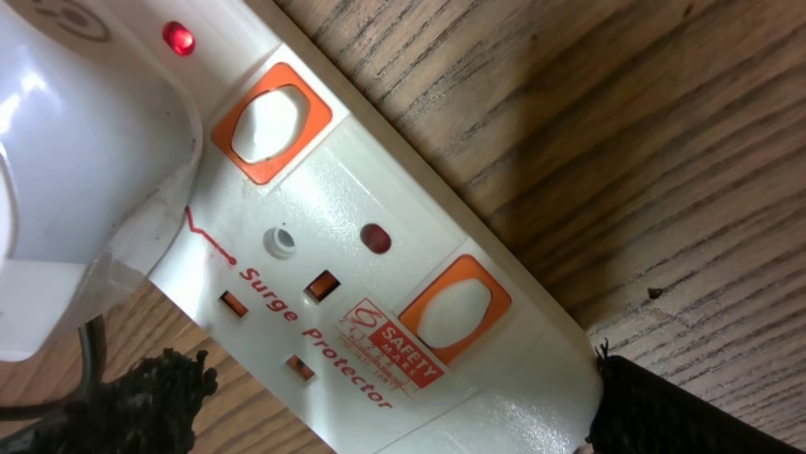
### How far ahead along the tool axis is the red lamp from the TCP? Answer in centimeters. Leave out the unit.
1.6

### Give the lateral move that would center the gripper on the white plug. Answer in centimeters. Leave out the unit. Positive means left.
4.6

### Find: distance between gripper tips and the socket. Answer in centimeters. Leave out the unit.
2.2

